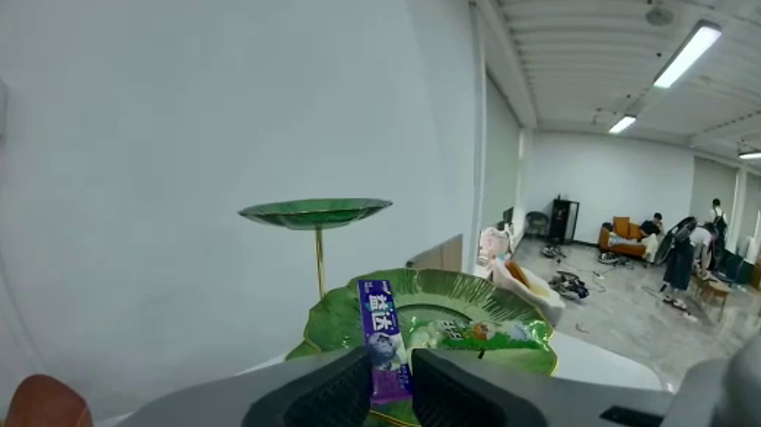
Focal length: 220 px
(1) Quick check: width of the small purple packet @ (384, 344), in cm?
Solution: 2.1 cm wide.
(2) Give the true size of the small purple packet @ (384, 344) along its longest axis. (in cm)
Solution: around 7.3 cm
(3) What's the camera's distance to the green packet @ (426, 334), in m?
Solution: Maybe 0.165 m.
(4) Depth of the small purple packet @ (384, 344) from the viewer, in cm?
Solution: That's 11.8 cm.
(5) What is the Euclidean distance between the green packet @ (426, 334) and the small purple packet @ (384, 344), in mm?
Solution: Roughly 59 mm in a straight line.
